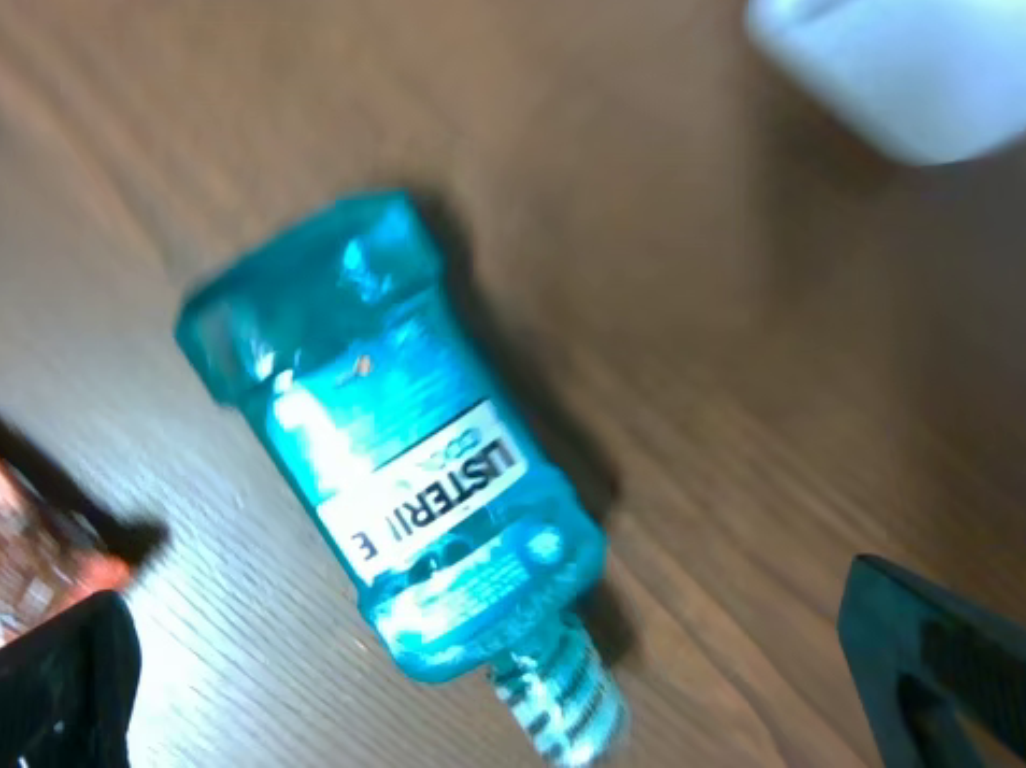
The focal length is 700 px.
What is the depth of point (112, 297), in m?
0.225
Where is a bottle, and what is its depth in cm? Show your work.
Position in the image: (328, 347)
Opposite edges: (337, 554), (535, 441)
Size in the image = √((535 - 337)² + (554 - 441)²) = 228 px
Real size ≈ 6.4 cm
Distance from the camera = focal length × real size / size in the image = 700 × 6.4 / 228 = 19.6 cm
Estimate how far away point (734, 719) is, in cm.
24.0
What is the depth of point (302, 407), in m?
0.192
